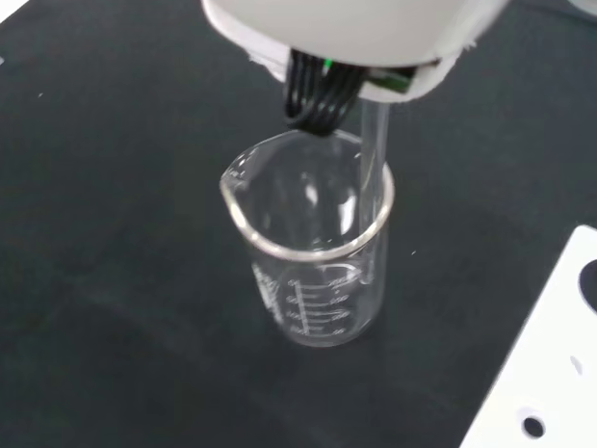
Tell me how far into the scene point <591, 349> sits, measured from the camera.
Answer: ~8.3 inches
Given 5 inches, is point <328, 219> nearer the camera than that? Write 1 for yes and 0 for no.
Answer: 0
I want to know how far point <318, 353> is from the camera.
Answer: ~11.9 inches
What's the as-the-crow-flies distance from point <328, 219> to point <465, 251>?
Answer: ~3.5 inches
Range to point <465, 251>?
Answer: ~13.0 inches
How far off is point <165, 295> from whoever took this picture?
Answer: ~13.0 inches
